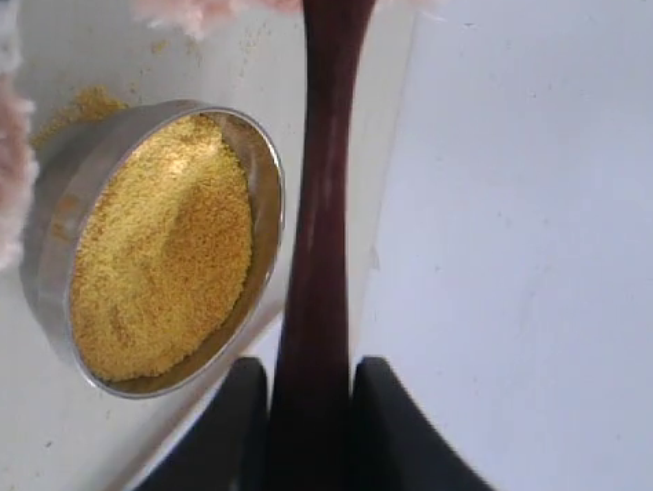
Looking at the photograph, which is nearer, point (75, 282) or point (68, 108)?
point (75, 282)

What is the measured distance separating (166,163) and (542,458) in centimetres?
44.6

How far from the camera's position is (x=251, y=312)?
0.37m

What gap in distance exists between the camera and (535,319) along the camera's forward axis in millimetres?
572

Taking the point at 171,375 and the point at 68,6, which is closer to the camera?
the point at 68,6

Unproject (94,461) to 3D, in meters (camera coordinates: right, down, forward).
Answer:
(-0.137, 0.127, 0.404)

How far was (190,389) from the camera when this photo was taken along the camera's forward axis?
0.46 meters

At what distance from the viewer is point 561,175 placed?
53.3 cm

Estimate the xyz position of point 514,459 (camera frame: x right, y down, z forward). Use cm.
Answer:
(16.6, 18.9, 61.2)

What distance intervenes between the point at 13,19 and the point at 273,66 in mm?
303

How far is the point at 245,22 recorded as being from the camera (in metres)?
0.39

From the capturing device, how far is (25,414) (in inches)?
13.66

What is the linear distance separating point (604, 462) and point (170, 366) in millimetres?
391

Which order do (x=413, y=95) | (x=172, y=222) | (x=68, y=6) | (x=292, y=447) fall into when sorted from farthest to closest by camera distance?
(x=413, y=95), (x=172, y=222), (x=68, y=6), (x=292, y=447)

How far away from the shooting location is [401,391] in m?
0.10

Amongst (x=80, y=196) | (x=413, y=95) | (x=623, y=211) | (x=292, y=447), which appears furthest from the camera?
(x=413, y=95)

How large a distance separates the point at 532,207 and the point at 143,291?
0.34 m

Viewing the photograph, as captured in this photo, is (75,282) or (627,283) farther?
(627,283)

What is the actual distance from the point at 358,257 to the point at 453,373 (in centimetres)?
13.7

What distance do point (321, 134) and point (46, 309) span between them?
20.4cm

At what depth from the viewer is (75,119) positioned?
1.029 ft

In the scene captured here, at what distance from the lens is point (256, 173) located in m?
0.36

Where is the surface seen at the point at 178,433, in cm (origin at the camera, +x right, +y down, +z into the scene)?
(-9.9, 12.6, 45.7)
